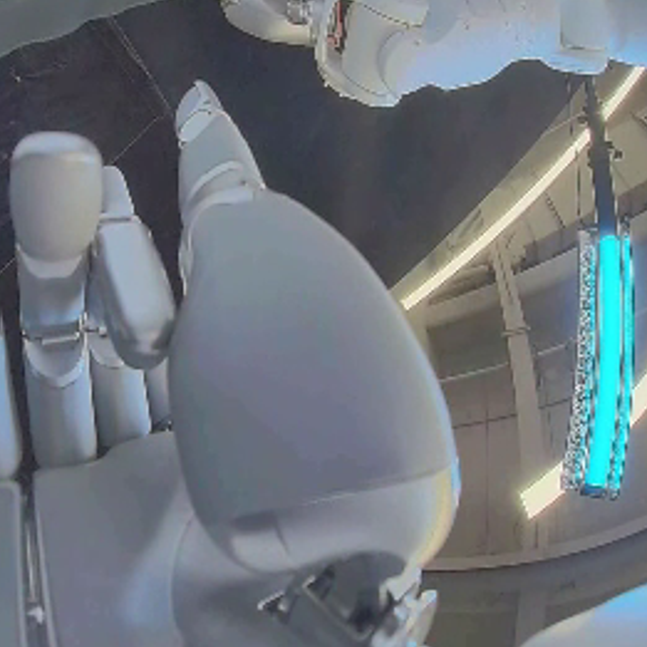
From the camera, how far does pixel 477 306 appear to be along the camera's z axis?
3262 mm

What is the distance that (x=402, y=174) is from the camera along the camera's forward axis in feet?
3.871

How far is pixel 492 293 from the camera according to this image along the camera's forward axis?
3.201 m

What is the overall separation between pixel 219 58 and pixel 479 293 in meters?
3.087

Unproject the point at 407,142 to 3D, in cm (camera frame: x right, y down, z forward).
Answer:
(32.1, -48.6, 112.2)

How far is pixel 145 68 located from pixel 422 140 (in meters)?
0.950

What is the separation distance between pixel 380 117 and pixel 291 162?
329mm

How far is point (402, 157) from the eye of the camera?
114.6 cm

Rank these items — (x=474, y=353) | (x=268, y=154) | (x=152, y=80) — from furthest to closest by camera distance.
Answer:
1. (x=474, y=353)
2. (x=268, y=154)
3. (x=152, y=80)

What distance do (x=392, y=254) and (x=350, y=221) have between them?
22.2 cm

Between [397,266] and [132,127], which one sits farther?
[397,266]

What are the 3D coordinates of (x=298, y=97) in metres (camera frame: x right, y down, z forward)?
(-0.052, -0.559, 0.955)

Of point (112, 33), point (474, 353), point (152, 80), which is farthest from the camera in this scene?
point (474, 353)

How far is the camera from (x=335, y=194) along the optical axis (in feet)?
3.804

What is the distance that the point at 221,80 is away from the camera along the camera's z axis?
859 millimetres

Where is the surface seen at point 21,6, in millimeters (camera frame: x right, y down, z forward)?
(-229, -200, 134)

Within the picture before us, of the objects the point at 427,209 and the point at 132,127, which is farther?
the point at 427,209

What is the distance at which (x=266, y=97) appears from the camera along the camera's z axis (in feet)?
3.047

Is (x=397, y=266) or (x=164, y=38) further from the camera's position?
(x=397, y=266)

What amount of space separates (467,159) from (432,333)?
2316 mm

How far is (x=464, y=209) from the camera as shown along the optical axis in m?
1.309

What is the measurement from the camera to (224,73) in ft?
2.795

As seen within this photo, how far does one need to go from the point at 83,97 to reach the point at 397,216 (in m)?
1.098
